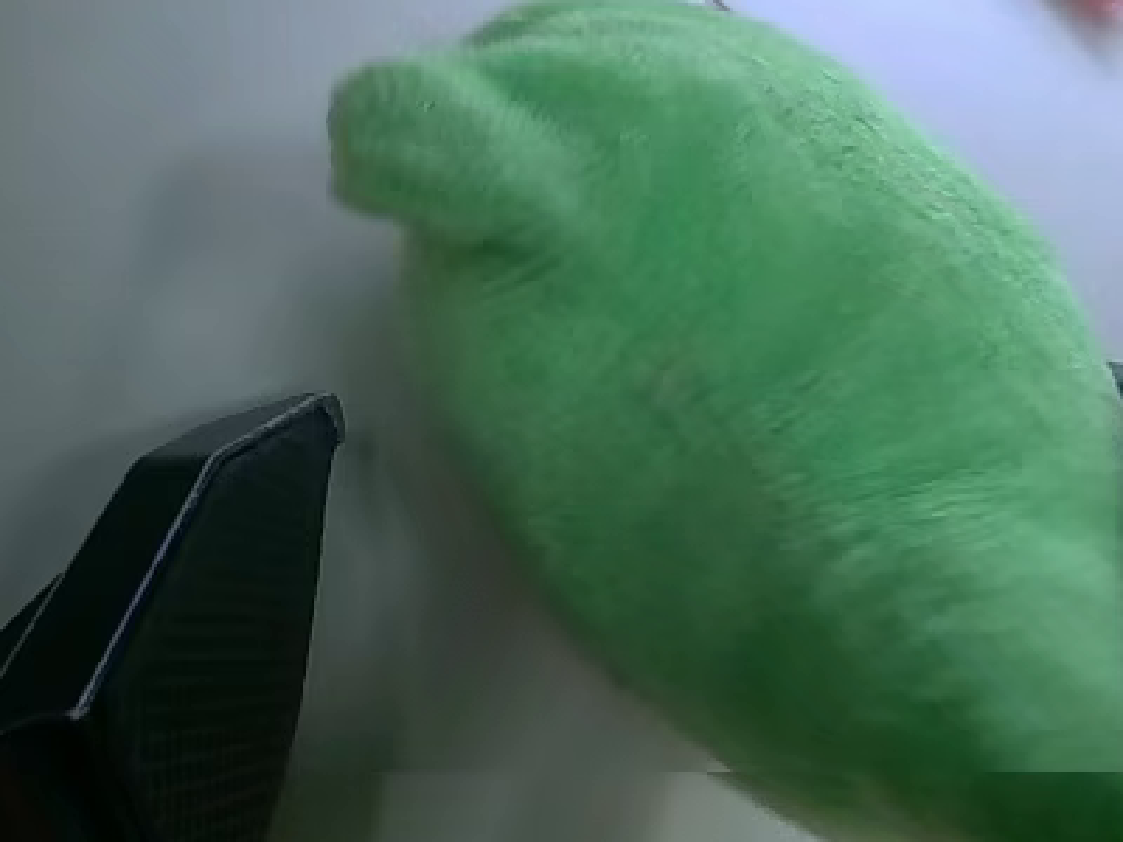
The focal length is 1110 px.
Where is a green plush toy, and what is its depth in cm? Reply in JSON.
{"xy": [770, 383], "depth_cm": 7.7}
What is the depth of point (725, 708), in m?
0.076
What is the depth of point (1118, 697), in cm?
6.4
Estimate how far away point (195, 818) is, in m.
0.068
